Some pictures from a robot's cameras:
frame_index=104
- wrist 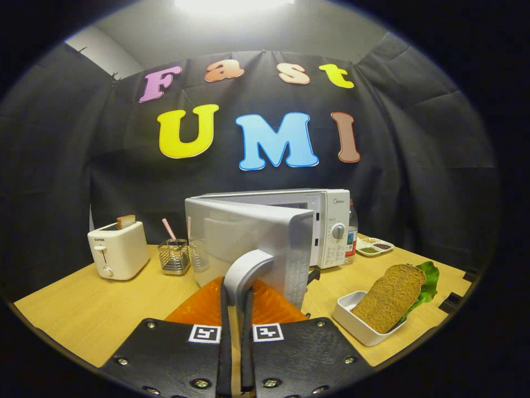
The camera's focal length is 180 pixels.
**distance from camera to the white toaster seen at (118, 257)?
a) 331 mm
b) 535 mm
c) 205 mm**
a)

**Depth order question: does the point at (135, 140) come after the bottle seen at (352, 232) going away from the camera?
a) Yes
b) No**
a)

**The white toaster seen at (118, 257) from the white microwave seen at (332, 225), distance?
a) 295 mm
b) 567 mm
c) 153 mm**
b)

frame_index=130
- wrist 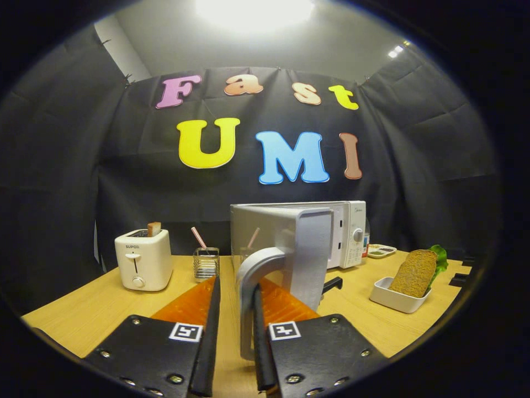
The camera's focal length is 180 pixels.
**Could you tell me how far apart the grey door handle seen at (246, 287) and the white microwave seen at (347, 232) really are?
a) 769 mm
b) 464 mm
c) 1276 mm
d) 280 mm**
b)

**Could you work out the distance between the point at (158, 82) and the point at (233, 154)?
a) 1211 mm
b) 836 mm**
b)

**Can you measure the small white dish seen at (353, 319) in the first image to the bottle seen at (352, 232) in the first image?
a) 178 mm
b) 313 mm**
b)

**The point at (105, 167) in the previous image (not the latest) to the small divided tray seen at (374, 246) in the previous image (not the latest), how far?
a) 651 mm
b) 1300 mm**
b)

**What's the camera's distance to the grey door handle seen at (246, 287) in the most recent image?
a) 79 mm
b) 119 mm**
b)

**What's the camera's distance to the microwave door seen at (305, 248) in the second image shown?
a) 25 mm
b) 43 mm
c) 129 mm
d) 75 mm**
c)

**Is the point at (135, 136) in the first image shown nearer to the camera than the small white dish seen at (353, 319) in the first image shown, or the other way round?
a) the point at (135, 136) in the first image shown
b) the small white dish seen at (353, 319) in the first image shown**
b)

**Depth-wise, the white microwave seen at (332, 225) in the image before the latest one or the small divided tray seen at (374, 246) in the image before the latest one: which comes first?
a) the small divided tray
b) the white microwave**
b)

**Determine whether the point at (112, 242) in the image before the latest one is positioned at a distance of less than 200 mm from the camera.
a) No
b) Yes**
a)

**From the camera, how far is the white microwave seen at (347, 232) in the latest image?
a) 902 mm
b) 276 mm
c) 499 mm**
c)

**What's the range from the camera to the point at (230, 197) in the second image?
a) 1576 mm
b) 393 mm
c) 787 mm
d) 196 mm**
c)

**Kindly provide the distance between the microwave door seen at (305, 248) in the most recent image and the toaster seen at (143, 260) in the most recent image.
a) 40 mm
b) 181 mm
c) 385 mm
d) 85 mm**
c)

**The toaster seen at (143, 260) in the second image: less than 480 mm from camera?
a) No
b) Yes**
b)

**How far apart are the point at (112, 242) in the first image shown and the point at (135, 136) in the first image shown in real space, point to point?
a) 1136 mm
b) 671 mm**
b)

